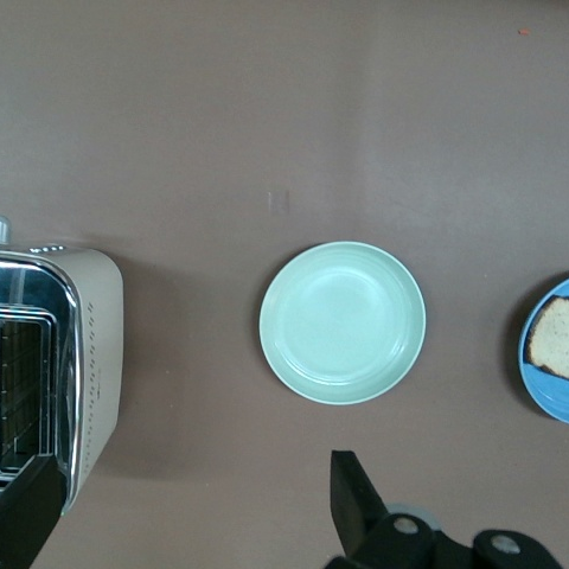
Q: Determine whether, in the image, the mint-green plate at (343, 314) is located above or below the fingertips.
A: Above
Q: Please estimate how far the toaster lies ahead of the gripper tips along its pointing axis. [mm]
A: Roughly 221 millimeters
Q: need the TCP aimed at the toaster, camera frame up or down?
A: Up
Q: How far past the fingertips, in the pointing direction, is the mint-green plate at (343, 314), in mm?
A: Roughly 400 millimeters
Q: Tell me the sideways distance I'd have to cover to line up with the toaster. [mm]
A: 144 millimeters left
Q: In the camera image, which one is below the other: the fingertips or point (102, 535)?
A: Point (102, 535)
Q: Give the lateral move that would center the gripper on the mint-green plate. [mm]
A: 152 millimeters right
